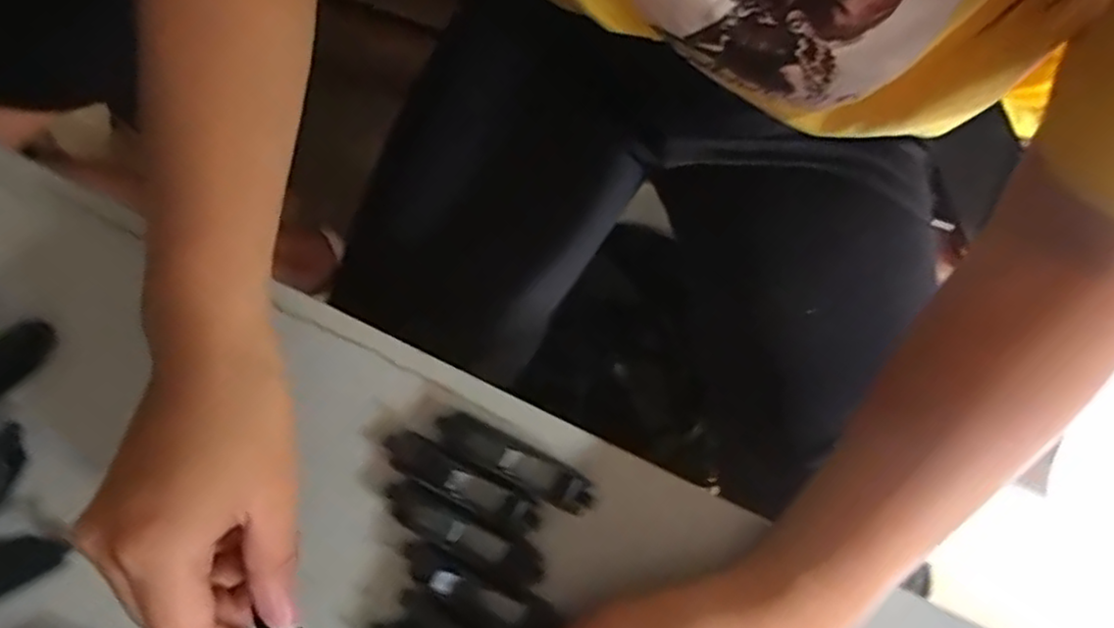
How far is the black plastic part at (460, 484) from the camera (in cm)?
29.8
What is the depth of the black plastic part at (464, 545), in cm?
29.4
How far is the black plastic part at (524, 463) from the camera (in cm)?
30.0
